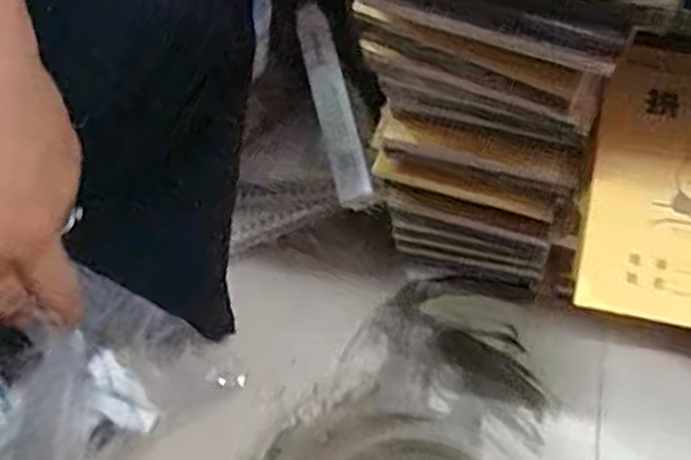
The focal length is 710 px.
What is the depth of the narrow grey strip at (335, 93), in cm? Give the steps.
Edges: (305, 4), (361, 208)
Actual size ≈ 16.8 cm
Size in pixels = √((361 − 305)² + (208 − 4)²) = 212 px
Depth = focal length × actual size / size in pixels = 710 × 16.8 / 212 = 56.3 cm
